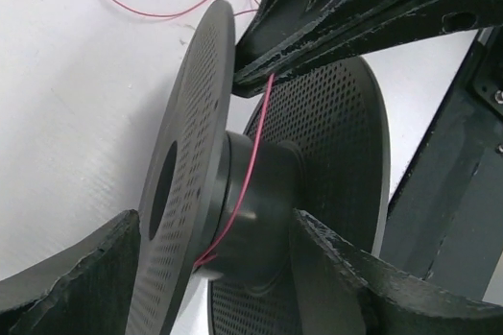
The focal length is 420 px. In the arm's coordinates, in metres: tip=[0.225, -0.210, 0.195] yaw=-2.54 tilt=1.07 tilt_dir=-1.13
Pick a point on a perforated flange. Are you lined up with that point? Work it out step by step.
Perforated flange: pixel (327, 109)
Where the gripper would land if lowered straight down: (152, 231)
Offset right in the image: about 0.058 m
Offset up in the image: about 0.053 m
Image right, in the arm's axes = (cos(yaw), sin(yaw)) = (cos(-2.54), sin(-2.54)) = (-0.824, -0.566)
Image up, in the arm's axes = (-sin(yaw), cos(yaw)) = (0.566, -0.824)
Move = offset right * image right + offset up * image up = 0.058 * (-0.824, -0.566) + 0.053 * (0.566, -0.824) = (-0.018, -0.076) m
New position = tip + move = (0.225, -0.210) + (-0.018, -0.076) = (0.207, -0.286) m
Distance to move = sqrt((-0.018)^2 + (-0.076)^2) = 0.078 m
Lined up (within 0.02 m)? 0.078 >= 0.02, so no
